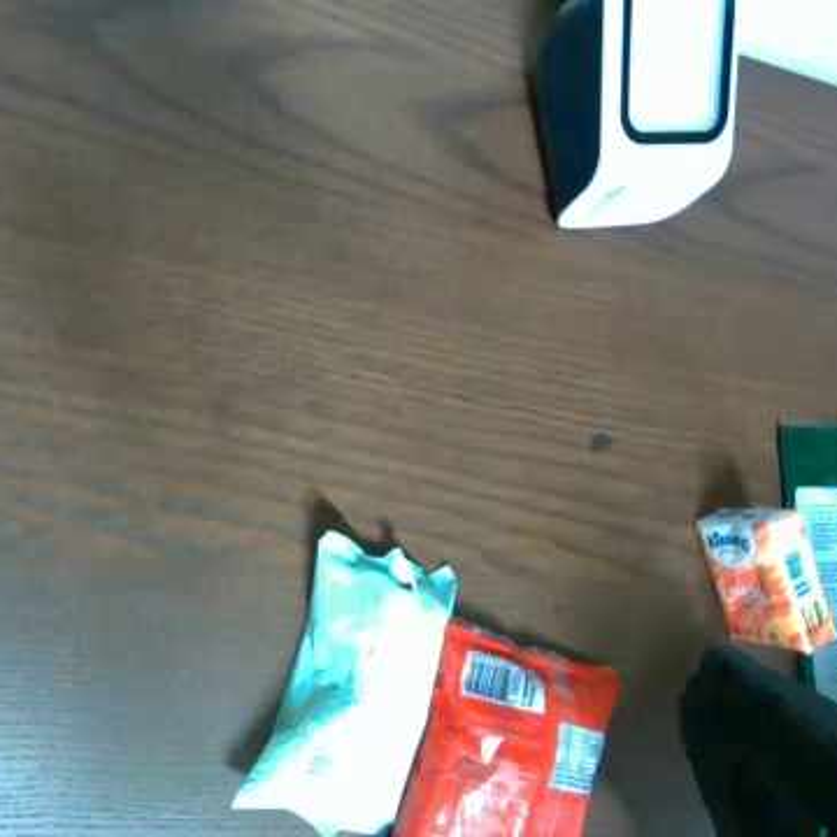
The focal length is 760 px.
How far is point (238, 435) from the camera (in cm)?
36.8
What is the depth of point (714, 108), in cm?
39.9
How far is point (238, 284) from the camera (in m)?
0.378
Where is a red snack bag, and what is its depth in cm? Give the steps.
Pixel: (524, 700)
Endpoints: (425, 728), (594, 773)
Size in the image = √((594 - 425)² + (773 - 728)²) = 175 px
True size ≈ 9.0 cm
Depth = focal length × true size / size in the image = 760 × 9.0 / 175 = 39.1 cm
